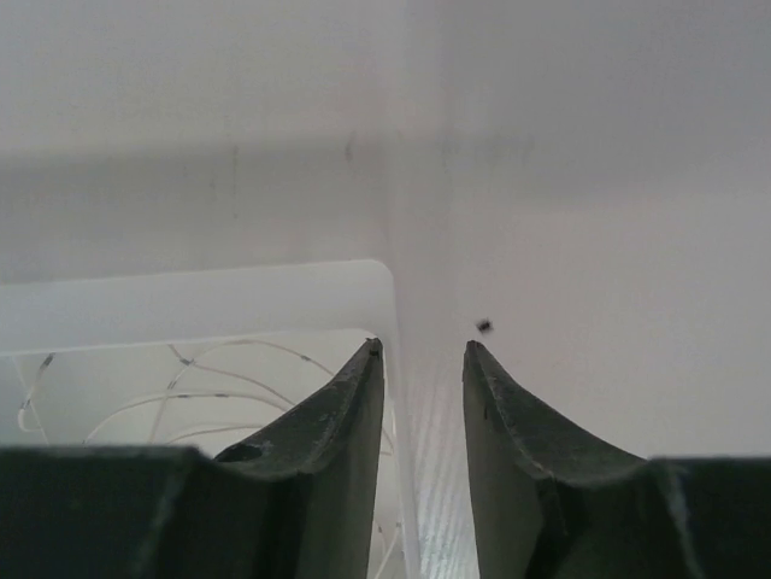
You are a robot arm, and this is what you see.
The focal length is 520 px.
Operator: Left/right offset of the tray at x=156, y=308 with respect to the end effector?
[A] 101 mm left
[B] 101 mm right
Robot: A
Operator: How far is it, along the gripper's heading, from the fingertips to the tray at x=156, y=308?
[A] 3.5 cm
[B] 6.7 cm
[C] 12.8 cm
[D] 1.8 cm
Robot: A
